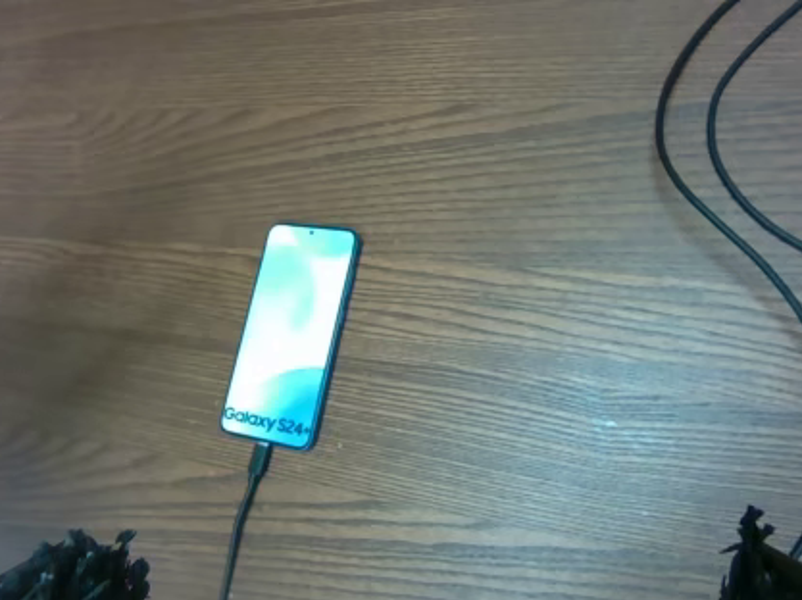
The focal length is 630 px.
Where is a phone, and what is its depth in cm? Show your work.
Pixel: (310, 256)
Endpoints: (266, 440), (316, 227)
Size in the image = sqrt((316 - 266)^2 + (440 - 227)^2) = 219 px
Actual size ≈ 15.6 cm
Depth = focal length * actual size / size in the image = 630 * 15.6 / 219 = 44.9 cm
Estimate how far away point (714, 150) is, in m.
0.387
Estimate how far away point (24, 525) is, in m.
0.486
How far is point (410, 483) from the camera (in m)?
0.401
